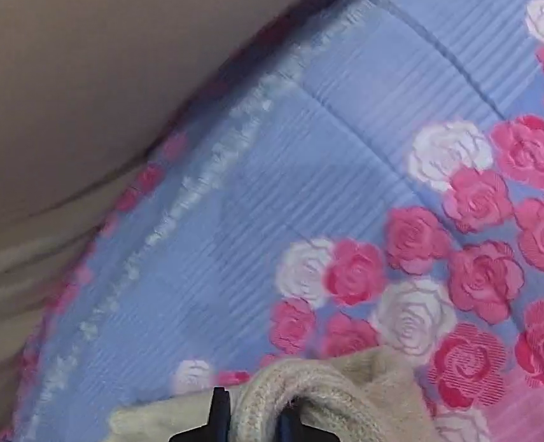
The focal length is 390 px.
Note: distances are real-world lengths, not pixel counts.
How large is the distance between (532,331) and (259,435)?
11.0 centimetres

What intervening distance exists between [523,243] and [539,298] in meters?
0.023

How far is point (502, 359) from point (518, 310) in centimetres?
2.0

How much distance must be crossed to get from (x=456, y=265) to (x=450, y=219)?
2.0 cm

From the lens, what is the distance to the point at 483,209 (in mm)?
147

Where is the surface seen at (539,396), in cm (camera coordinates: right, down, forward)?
(10.2, 5.9, 11.0)

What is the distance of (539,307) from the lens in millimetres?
123

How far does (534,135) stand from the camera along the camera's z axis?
0.140 m

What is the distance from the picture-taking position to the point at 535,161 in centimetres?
13.8

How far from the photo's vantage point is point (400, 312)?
0.514 feet

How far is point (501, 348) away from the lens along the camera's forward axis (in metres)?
0.128

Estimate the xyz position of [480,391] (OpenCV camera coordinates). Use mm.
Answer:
(83, 62, 127)

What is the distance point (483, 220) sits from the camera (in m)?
0.146

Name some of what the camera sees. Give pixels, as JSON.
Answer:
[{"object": "knit garment", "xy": [268, 398]}]

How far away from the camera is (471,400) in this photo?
0.128 metres
